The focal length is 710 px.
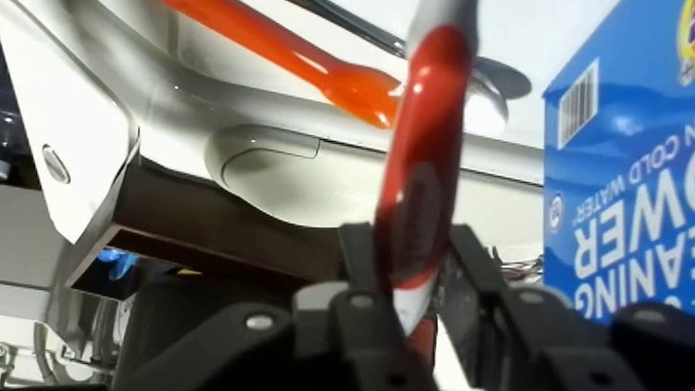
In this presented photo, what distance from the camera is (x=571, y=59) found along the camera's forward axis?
357 mm

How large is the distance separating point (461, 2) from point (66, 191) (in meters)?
0.74

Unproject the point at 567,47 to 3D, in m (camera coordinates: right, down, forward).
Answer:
(0.105, -0.071, 0.352)

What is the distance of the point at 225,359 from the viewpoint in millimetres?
107

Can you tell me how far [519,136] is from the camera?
448mm

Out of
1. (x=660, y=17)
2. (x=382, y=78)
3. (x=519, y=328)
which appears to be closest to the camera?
(x=519, y=328)

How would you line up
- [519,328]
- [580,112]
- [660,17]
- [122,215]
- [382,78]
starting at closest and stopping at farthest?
1. [519,328]
2. [660,17]
3. [580,112]
4. [382,78]
5. [122,215]

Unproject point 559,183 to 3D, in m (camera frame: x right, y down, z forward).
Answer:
(0.099, -0.006, 0.349)

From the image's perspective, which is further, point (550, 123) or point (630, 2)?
point (550, 123)

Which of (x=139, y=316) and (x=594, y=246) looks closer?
(x=594, y=246)

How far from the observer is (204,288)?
0.60 m

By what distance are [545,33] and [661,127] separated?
0.10 m

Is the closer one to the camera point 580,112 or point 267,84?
point 580,112

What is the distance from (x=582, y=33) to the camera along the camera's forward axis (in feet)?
1.12

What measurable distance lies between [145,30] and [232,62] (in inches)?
2.11

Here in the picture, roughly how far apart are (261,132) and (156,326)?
0.22 metres

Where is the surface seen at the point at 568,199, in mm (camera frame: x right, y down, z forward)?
(99, 2, 334)

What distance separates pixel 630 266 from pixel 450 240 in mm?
137

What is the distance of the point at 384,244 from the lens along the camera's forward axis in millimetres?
150

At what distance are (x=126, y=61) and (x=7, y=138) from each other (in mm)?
1665

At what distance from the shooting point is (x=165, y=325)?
585 millimetres

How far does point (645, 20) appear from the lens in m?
0.29

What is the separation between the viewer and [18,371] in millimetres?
2055
